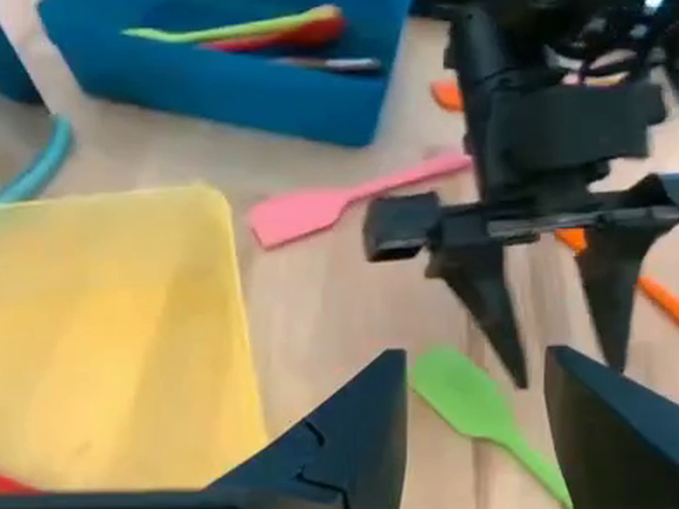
Which lies at the greater depth: the surface at (x=118, y=385) or the surface at (x=553, y=99)?
=> surface at (x=118, y=385)
In this photo, does the surface at (x=565, y=6) lie less than 600 mm from the point the shot was taken from? True or false?
=> True
depth check: the surface at (x=144, y=471) beyond the surface at (x=26, y=16)? True or false?
=> False
